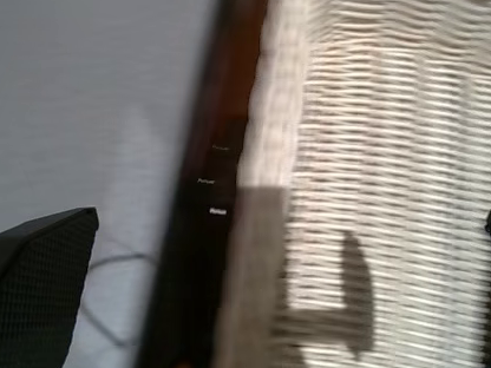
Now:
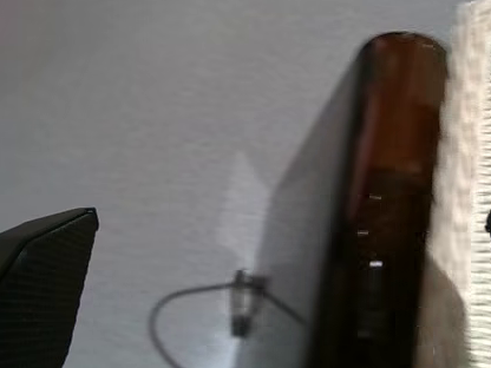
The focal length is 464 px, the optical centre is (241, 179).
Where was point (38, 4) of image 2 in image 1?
out of view
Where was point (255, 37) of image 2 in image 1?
out of view
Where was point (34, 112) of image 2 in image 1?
out of view
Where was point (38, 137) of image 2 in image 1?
out of view
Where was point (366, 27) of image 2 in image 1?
out of view
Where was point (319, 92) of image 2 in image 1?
hidden
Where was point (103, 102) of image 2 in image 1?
out of view
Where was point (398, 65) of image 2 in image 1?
out of view
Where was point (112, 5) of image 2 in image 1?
out of view
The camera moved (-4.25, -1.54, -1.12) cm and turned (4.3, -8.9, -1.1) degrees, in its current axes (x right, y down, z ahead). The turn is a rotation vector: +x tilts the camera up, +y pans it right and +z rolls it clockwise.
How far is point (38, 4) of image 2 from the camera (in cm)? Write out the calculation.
In image 1: out of view, so can't triangulate
Depth ≈ 75.4 cm
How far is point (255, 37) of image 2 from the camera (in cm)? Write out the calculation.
In image 1: out of view, so can't triangulate
Depth ≈ 68.7 cm
